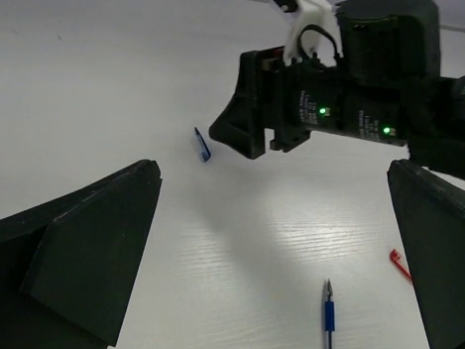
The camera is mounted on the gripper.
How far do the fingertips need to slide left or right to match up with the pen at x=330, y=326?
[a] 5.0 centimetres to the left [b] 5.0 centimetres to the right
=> [b] 5.0 centimetres to the right
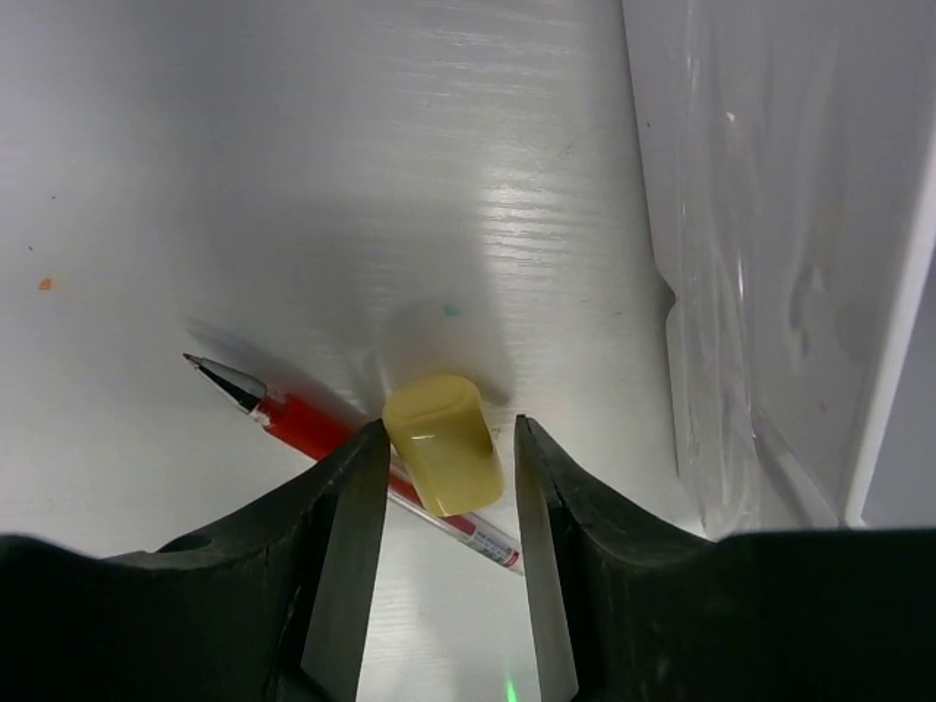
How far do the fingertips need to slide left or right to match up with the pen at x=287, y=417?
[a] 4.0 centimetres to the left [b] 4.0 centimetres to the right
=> [a] 4.0 centimetres to the left
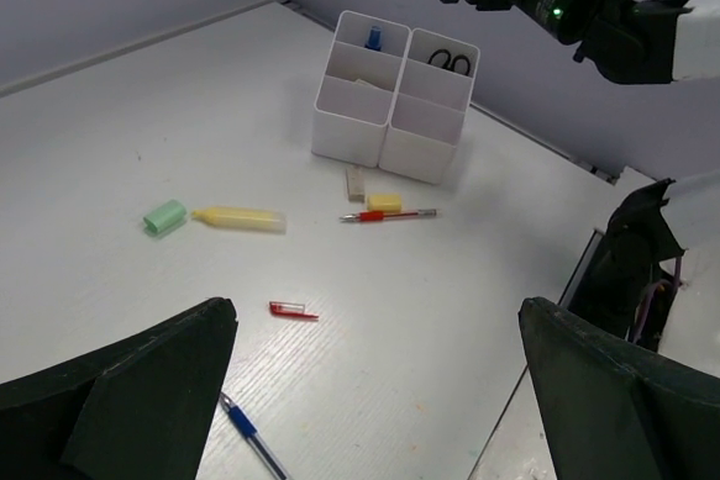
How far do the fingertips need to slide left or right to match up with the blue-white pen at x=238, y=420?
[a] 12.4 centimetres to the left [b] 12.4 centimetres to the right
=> [a] 12.4 centimetres to the left
